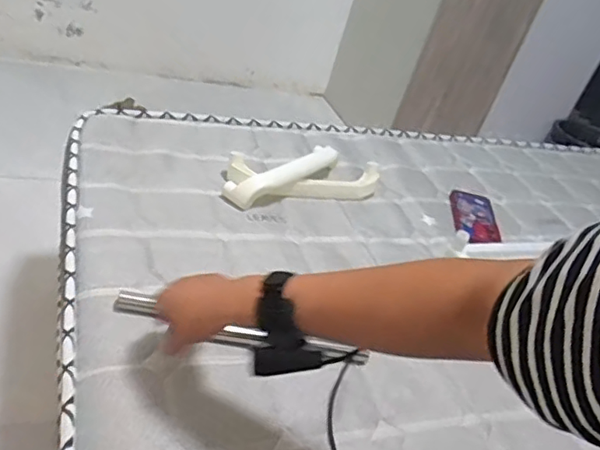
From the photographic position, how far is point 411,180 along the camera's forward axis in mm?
1165

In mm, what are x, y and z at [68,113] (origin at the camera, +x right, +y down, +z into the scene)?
(-824, -396, 1988)

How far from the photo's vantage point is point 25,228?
4.316 feet

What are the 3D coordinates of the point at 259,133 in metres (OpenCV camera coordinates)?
(-0.084, -0.185, 1.161)

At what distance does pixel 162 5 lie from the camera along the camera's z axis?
2.12m

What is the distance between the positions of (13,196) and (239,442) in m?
1.05

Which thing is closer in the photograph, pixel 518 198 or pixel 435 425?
pixel 435 425

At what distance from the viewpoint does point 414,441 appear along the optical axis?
2.184 ft

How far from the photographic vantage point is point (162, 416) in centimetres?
58.3

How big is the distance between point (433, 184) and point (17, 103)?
148.6cm

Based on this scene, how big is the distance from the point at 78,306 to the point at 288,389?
0.877 feet

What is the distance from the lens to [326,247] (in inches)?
36.27

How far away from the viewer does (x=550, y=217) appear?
1.19m

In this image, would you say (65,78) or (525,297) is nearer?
(525,297)

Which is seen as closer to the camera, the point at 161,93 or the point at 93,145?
the point at 93,145

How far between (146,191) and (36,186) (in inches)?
28.35

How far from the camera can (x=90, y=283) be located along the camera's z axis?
704 mm

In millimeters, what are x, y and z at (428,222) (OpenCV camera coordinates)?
(228, -5, 1056)

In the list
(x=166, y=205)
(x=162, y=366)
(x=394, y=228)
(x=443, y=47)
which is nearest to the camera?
(x=162, y=366)

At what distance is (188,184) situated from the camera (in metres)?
0.95

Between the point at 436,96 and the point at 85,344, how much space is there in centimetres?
181.4

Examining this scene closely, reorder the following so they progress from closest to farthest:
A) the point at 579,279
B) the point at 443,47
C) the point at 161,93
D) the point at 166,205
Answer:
1. the point at 579,279
2. the point at 166,205
3. the point at 443,47
4. the point at 161,93

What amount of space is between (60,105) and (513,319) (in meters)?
1.97
